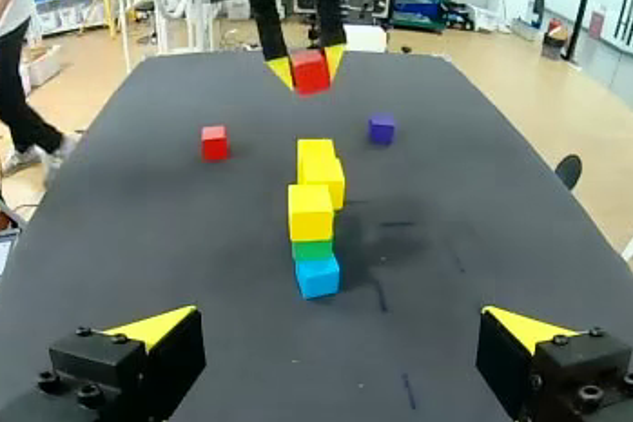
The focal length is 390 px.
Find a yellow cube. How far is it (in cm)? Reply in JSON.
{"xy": [309, 201], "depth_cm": 27.0}
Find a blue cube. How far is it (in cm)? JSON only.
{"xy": [316, 274], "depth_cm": 29.2}
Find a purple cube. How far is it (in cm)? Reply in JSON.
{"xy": [381, 127], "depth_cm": 49.6}
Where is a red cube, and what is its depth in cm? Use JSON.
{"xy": [216, 145], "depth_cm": 44.0}
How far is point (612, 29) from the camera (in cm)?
324.6
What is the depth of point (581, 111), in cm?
269.1
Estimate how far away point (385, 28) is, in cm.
377.2
